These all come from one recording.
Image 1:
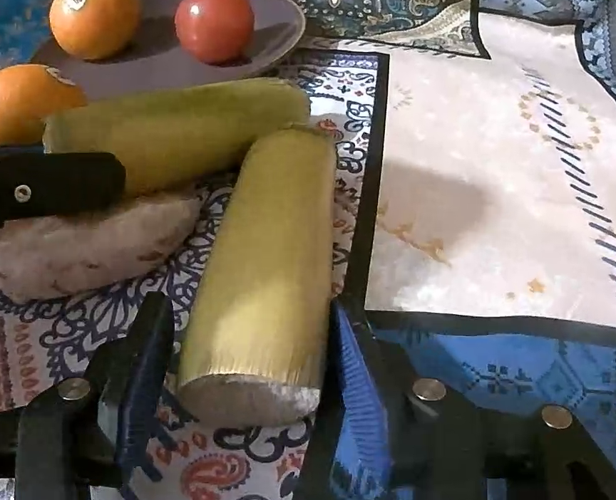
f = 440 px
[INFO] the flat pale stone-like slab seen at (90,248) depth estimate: 128 mm
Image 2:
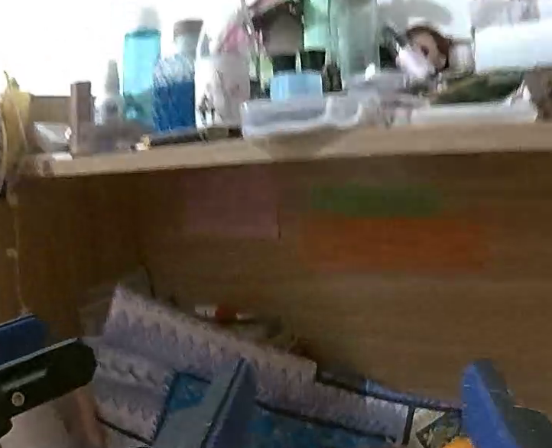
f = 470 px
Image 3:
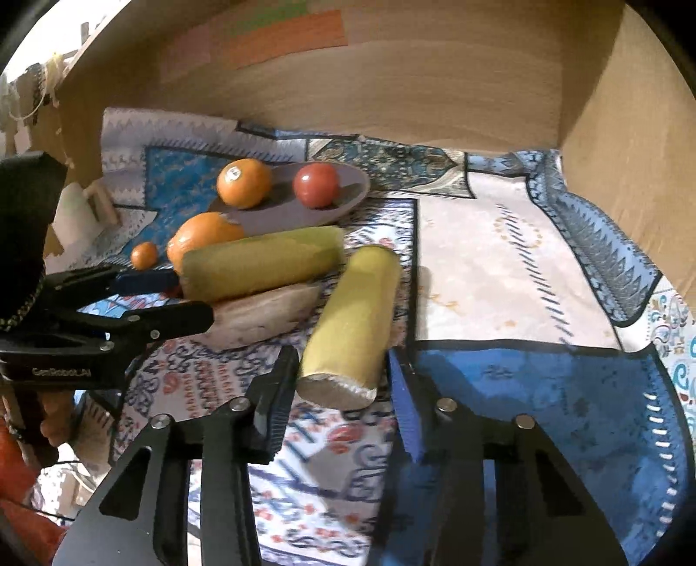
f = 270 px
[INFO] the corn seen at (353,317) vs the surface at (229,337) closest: the corn seen at (353,317)
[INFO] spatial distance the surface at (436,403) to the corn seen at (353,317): 53 mm
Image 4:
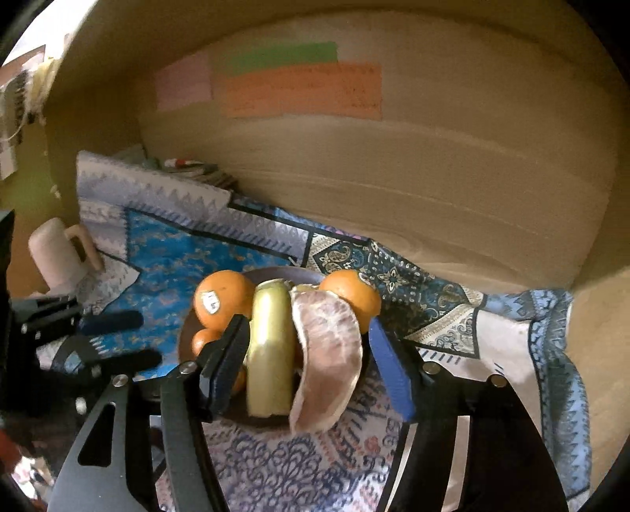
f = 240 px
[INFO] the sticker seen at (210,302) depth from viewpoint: 206 mm
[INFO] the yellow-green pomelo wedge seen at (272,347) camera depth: 166 mm
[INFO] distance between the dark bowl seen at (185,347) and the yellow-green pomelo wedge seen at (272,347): 107 mm
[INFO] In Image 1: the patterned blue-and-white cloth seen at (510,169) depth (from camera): 186 mm
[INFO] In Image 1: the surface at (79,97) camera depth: 161 mm
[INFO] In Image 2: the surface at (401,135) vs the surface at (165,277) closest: the surface at (401,135)
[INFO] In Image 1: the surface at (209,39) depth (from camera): 223 mm
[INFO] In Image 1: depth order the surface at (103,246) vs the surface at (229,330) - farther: the surface at (103,246)
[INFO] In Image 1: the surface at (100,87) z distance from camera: 234 mm
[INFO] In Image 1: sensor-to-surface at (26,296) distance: 132 mm
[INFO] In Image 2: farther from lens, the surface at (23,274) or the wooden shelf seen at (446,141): the surface at (23,274)
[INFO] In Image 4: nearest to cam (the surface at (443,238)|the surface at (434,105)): the surface at (434,105)
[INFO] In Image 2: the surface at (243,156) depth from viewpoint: 299 mm
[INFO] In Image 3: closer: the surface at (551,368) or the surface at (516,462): the surface at (516,462)
